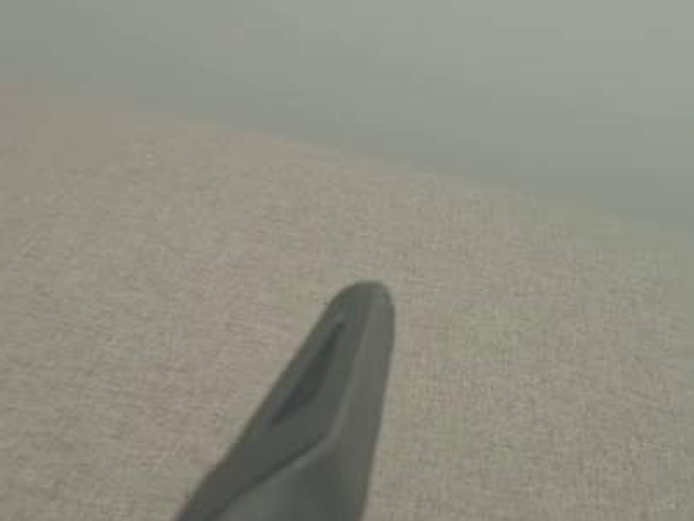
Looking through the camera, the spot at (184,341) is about 294 millimetres away.
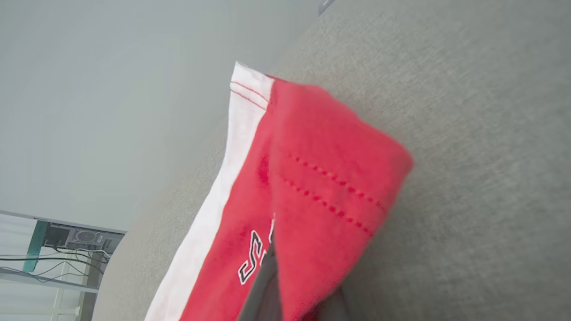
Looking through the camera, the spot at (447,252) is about 73 millimetres away.
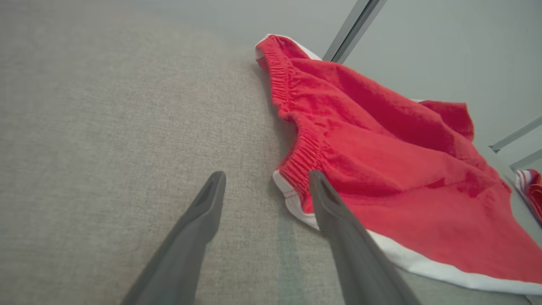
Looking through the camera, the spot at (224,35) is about 257 millimetres away.
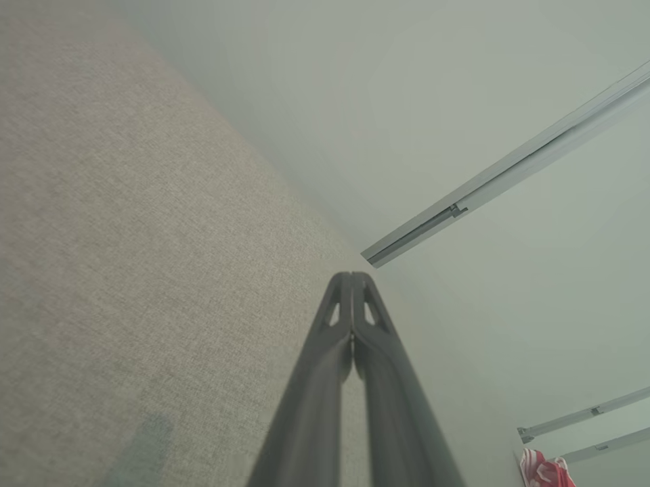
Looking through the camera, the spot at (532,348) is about 912 millimetres away.
